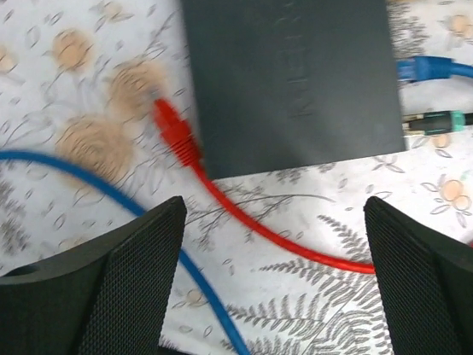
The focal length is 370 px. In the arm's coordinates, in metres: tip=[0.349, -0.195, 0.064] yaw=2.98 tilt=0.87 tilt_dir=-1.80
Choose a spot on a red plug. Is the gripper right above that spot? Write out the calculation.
Red plug: pixel (175, 132)
Spot straight below the gripper: (269, 188)
Error right in the picture ≈ -0.049 m
Error up in the picture ≈ 0.029 m
Picture right, in the arm's axes = (cos(yaw), sin(yaw)) = (cos(2.98), sin(2.98)) = (-0.987, 0.161)
Picture up, in the arm's axes = (-sin(yaw), cos(yaw)) = (-0.161, -0.987)
Move = error right · picture right + error up · picture up = -0.049 · (-0.987, 0.161) + 0.029 · (-0.161, -0.987) = (0.044, -0.037) m
Target = tip + move = (0.349, -0.195) + (0.044, -0.037) = (0.393, -0.232) m
Length of the move = √(0.044² + (-0.037)²) = 0.057 m
Lined up (within 0.02 m)? 0.057 ≥ 0.02, so no
